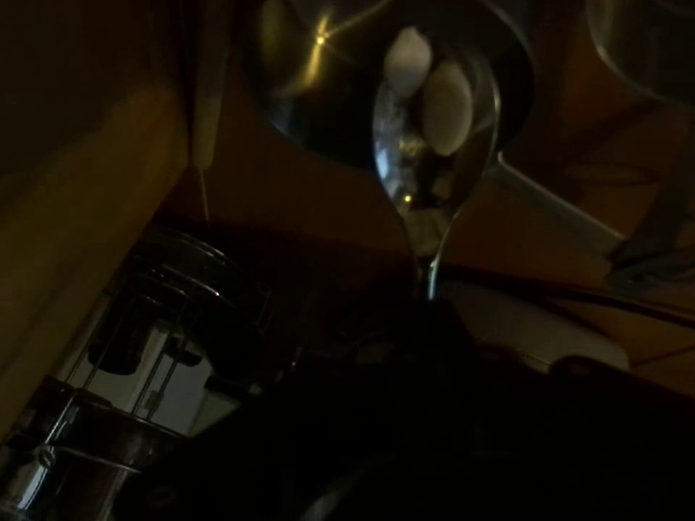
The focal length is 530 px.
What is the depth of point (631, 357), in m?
0.339
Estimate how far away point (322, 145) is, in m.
0.184
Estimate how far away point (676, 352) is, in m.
0.315
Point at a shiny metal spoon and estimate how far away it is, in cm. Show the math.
Location: (428, 181)
Opposite edges: (378, 178), (480, 178)
Apparent size = 480 - 378 = 102 px
True size ≈ 2.8 cm
Depth = focal length · true size / apparent size = 530 · 2.8 / 102 = 14.5 cm
